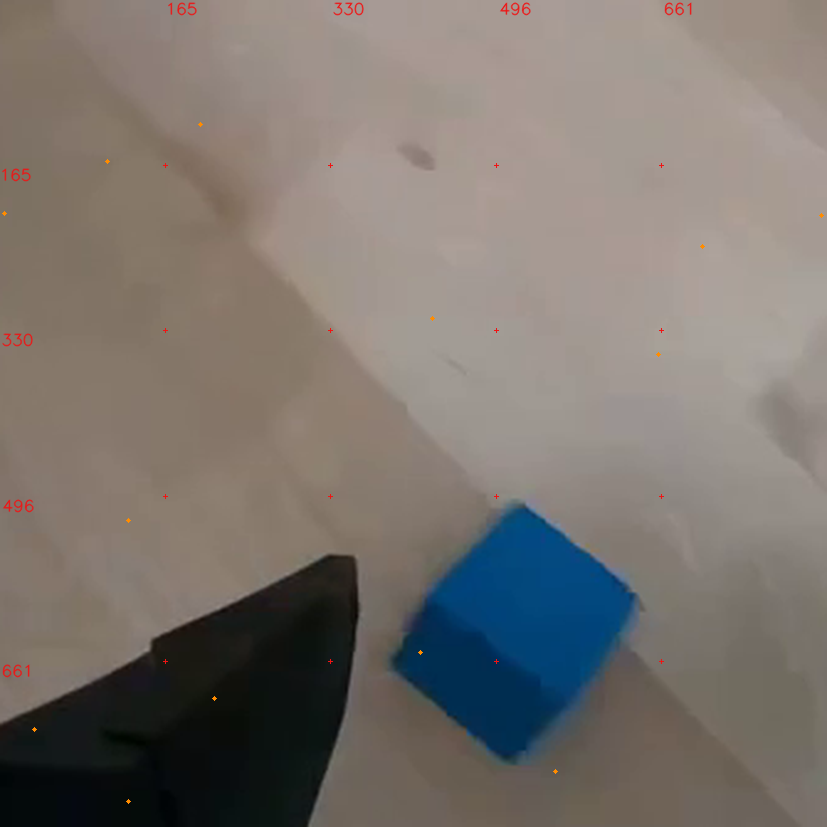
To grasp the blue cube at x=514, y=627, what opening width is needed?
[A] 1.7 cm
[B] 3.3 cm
B
